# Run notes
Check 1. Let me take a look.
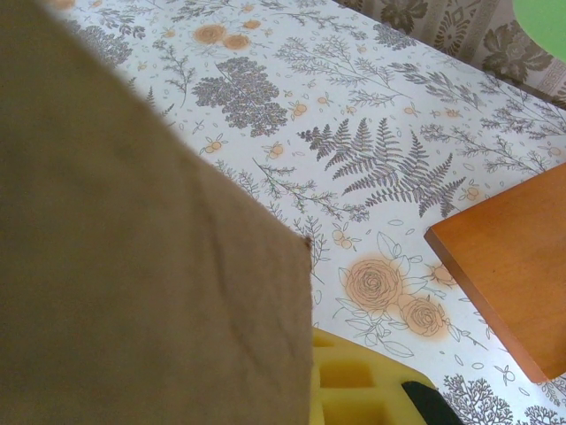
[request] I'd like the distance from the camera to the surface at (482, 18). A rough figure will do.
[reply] About 354 mm.
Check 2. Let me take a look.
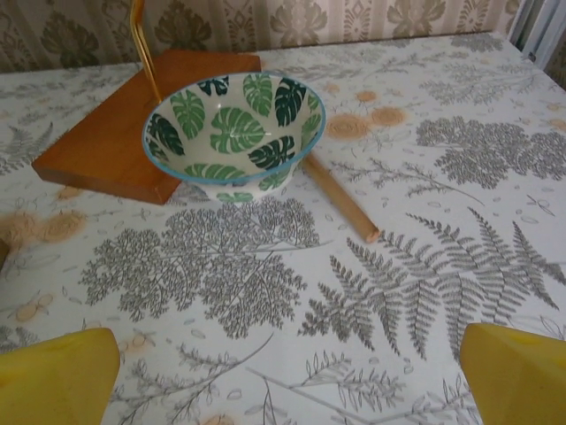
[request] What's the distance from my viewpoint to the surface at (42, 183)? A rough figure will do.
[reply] About 284 mm.
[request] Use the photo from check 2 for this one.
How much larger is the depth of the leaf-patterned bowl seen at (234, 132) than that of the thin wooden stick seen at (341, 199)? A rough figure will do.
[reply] About 41 mm.
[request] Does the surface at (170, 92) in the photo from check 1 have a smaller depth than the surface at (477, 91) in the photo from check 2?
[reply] No.
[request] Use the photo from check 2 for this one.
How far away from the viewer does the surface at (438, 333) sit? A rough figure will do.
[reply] About 182 mm.
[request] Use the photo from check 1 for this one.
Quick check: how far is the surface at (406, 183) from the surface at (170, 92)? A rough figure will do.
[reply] About 271 mm.
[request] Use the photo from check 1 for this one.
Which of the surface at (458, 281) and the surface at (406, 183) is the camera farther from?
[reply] The surface at (406, 183).
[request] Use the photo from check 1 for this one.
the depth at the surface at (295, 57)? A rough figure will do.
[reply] About 401 mm.
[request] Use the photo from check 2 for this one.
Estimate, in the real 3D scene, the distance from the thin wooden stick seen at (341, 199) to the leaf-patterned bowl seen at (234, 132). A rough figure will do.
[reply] About 104 mm.
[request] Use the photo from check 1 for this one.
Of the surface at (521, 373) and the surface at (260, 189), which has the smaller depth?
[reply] The surface at (521, 373).
